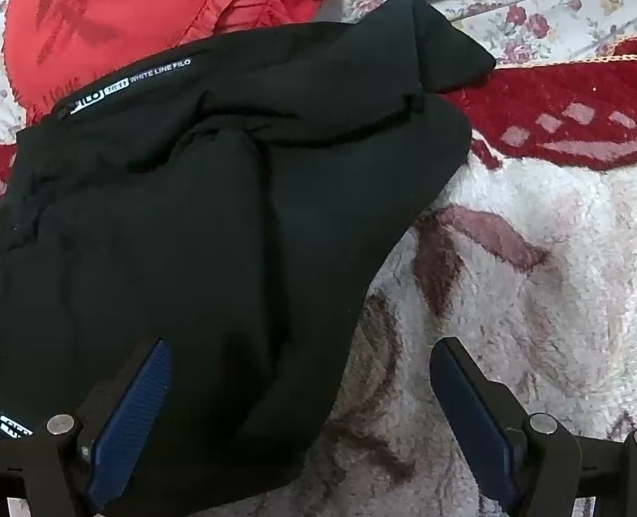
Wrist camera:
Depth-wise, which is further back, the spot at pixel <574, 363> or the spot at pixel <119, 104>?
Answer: the spot at pixel <119, 104>
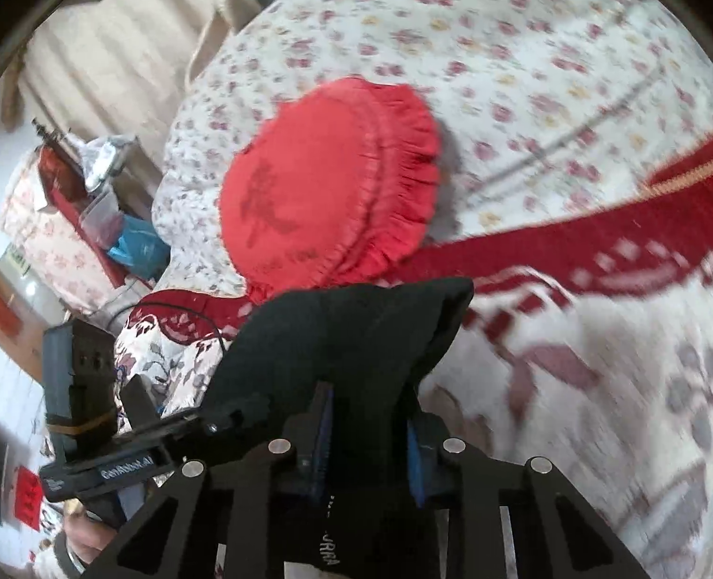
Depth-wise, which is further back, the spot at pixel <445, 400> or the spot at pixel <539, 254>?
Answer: the spot at pixel <539, 254>
